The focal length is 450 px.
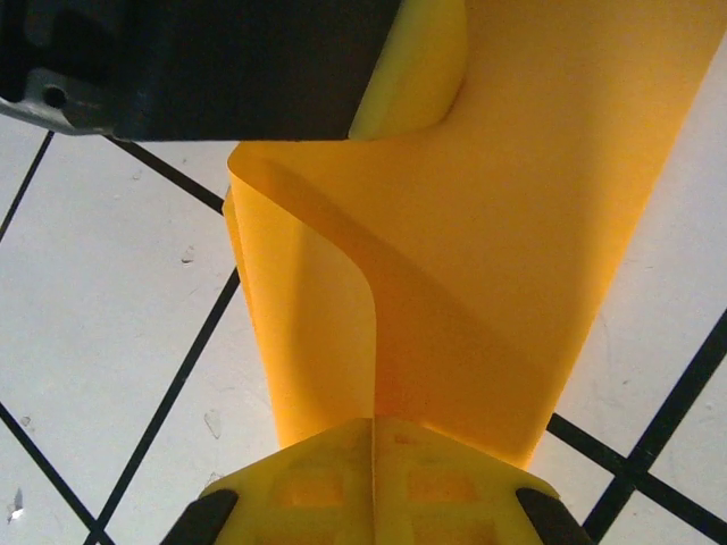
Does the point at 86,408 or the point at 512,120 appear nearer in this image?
the point at 512,120

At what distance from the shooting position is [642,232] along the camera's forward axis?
0.09m

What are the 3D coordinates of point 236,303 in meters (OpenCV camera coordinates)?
(-0.034, 0.007, 0.122)

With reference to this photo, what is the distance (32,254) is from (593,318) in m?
0.17

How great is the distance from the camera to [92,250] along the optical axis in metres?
0.14

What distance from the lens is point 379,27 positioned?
6.9 centimetres

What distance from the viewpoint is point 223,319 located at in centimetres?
12.2

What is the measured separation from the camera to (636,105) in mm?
89

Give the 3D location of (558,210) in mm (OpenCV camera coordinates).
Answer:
(40, -14, 92)

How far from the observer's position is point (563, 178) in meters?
0.09

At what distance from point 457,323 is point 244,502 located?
0.06 meters

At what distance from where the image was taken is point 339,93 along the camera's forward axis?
7.1cm

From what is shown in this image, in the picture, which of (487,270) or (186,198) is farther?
(186,198)

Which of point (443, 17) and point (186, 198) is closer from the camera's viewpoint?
point (443, 17)

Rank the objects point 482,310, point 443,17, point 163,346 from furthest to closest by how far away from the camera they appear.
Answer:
point 163,346
point 482,310
point 443,17

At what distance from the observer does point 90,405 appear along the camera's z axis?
137 millimetres

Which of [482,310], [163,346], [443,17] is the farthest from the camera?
[163,346]

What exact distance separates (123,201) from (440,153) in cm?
10.2

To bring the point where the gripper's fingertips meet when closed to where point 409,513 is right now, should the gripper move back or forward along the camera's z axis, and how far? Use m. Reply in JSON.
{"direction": "back", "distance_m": 0.035}

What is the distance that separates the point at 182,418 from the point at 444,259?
0.277 feet

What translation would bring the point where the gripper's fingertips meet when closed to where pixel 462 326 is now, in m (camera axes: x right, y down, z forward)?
(0.019, -0.024, 0.003)

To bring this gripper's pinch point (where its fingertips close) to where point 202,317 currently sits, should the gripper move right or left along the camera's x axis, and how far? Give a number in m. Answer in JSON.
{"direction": "left", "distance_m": 0.047}

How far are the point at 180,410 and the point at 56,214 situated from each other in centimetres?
8.6

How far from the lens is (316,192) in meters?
0.11

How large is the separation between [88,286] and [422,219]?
111mm

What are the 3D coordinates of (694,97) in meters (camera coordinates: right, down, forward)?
(0.065, -0.035, 0.087)

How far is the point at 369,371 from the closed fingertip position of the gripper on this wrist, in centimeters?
1.5
